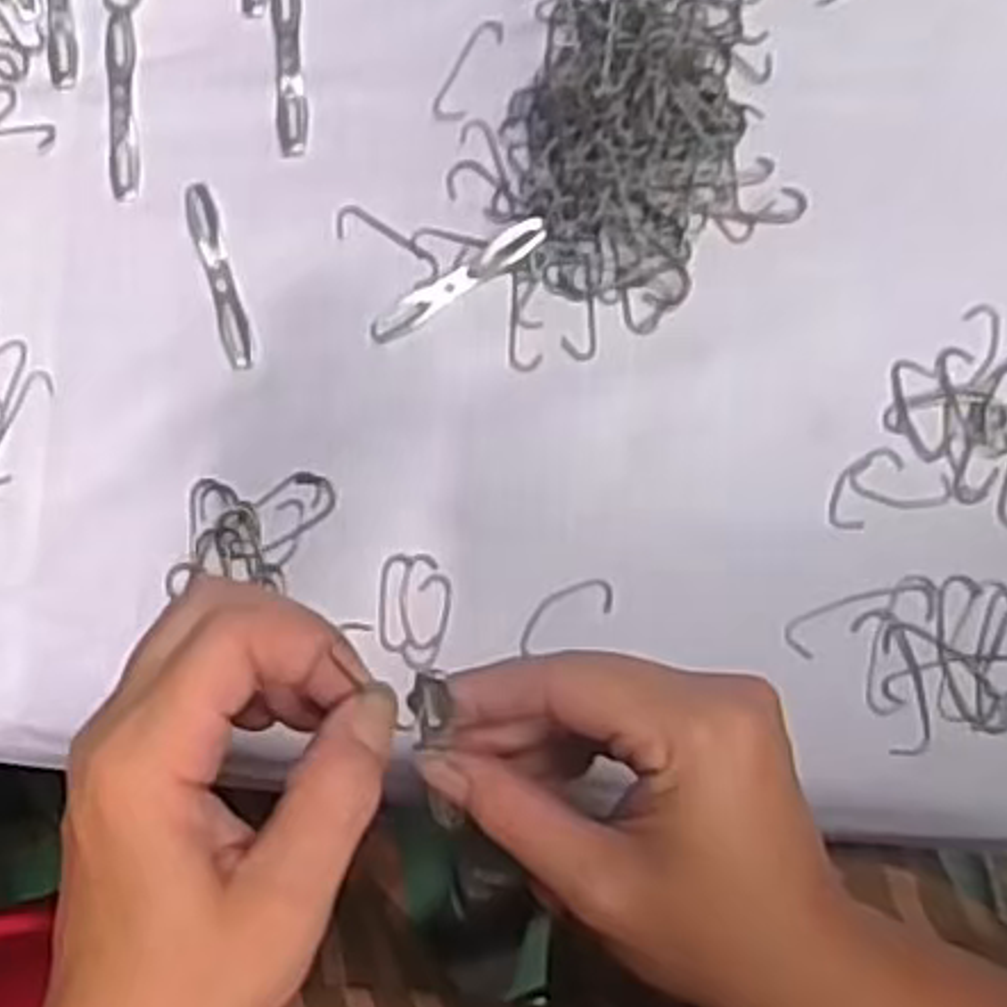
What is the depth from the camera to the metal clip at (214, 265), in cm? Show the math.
Opposite edges: (194, 183), (245, 369)
Actual span across the line of sight ≈ 7.1 cm
Span in the image = √((245 - 194)² + (369 - 183)²) = 193 px
Focal length ≈ 1350 px
Distance = focal length · actual span / span in the image = 1350 · 7.1 / 193 = 49.7 cm
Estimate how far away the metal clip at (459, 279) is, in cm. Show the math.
Opposite edges: (375, 339), (545, 224)
Actual span across the line of sight ≈ 7.5 cm
Span in the image = √((545 - 375)² + (339 - 224)²) = 205 px
Distance = focal length · actual span / span in the image = 1350 · 7.5 / 205 = 49.4 cm
